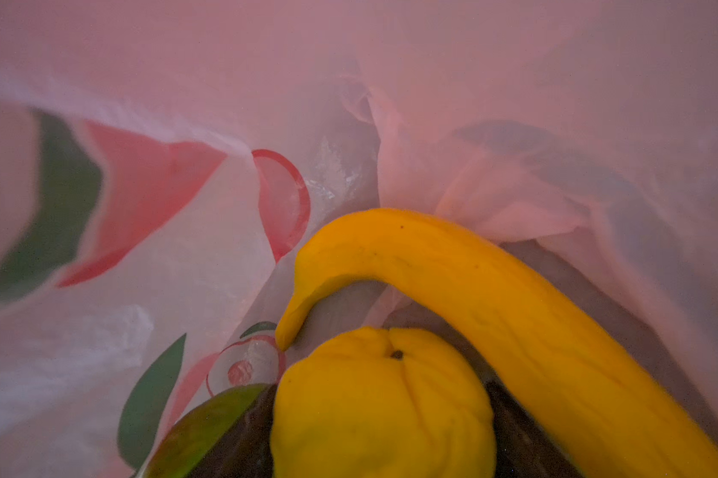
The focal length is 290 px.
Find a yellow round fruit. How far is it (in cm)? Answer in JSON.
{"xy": [379, 430], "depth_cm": 6.5}
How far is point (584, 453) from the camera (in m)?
0.065
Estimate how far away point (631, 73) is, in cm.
10.6
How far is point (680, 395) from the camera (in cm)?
8.2
